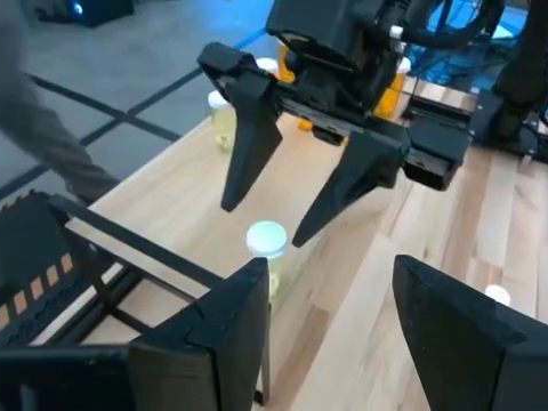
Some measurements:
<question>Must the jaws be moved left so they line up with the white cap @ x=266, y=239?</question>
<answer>Yep.</answer>
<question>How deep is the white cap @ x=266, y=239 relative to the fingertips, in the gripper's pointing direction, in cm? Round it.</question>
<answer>That'd be 12 centimetres.</answer>
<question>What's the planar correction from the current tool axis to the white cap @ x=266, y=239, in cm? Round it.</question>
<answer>It's 3 centimetres left and 4 centimetres down in the gripper's frame.</answer>
